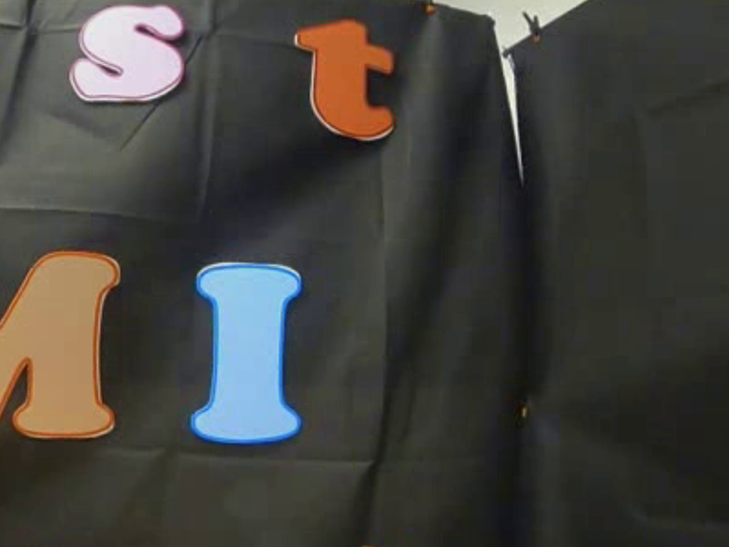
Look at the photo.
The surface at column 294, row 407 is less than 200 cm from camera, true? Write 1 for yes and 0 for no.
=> 1
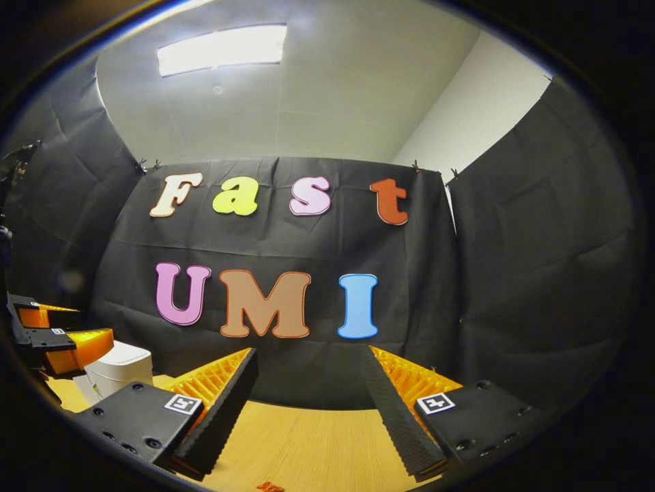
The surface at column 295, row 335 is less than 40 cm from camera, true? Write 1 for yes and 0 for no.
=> 0
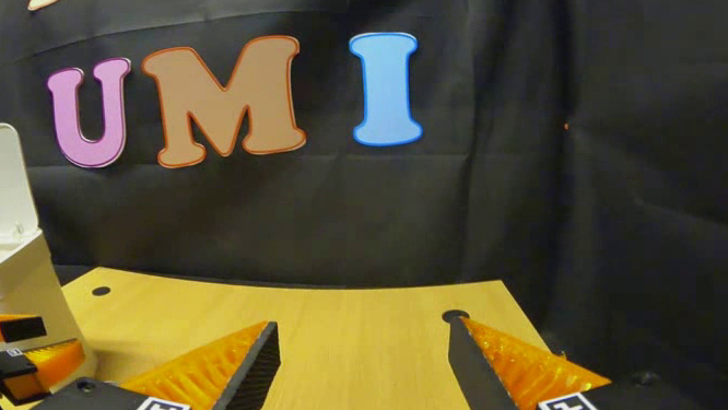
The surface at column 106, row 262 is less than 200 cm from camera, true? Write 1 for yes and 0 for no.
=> 1
